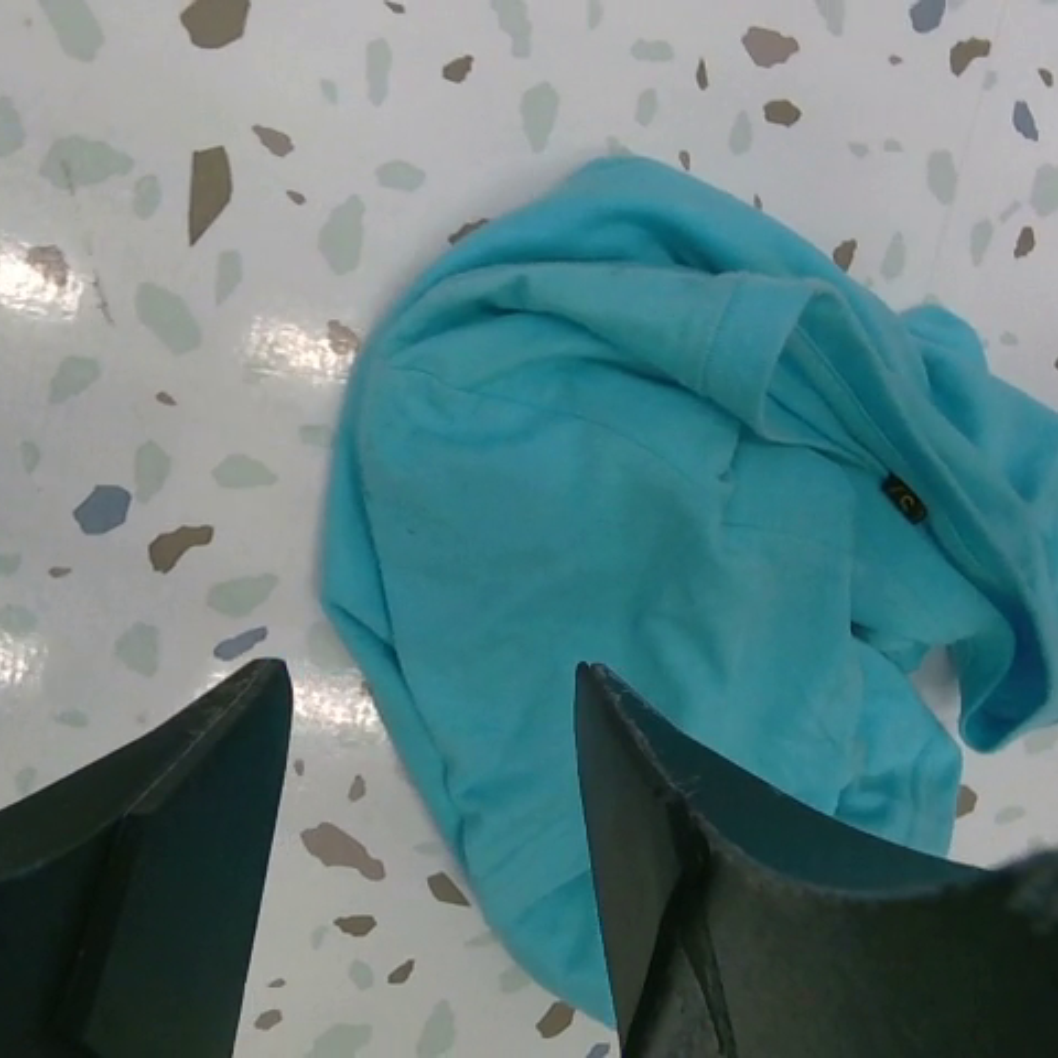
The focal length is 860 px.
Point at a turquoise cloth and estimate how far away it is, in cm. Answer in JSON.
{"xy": [631, 419], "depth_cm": 22.8}
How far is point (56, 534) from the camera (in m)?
0.233
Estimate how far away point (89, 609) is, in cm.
23.8
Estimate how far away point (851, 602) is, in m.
0.276
